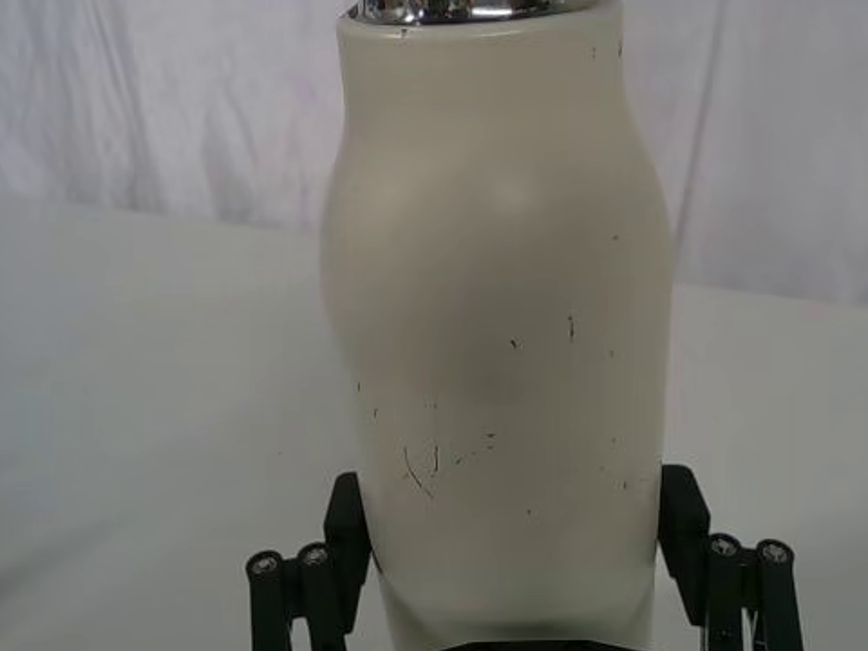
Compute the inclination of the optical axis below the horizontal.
30°.

